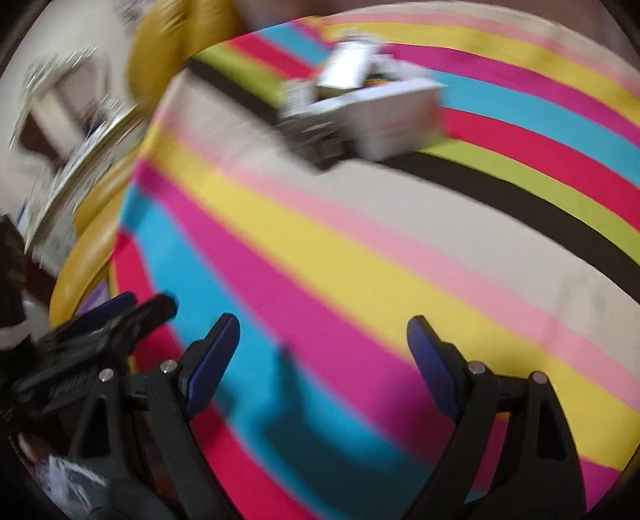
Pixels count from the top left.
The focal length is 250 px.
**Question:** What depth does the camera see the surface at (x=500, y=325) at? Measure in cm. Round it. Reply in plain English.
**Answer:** The photo places the surface at (x=500, y=325) at a depth of 12 centimeters.

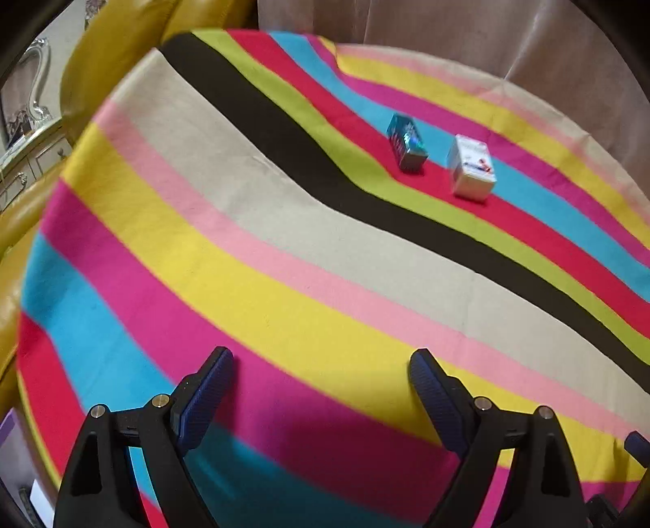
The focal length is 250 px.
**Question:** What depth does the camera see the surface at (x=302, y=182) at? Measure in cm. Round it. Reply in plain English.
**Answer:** The photo places the surface at (x=302, y=182) at a depth of 20 centimeters.

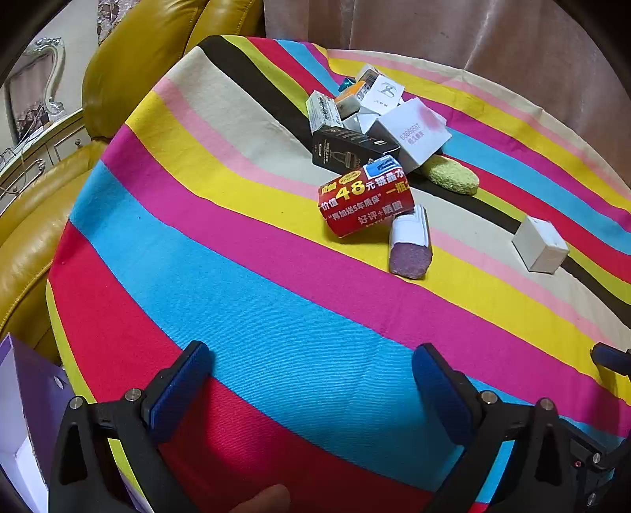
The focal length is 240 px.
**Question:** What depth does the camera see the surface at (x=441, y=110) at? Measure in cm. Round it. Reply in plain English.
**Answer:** The photo places the surface at (x=441, y=110) at a depth of 31 centimeters.

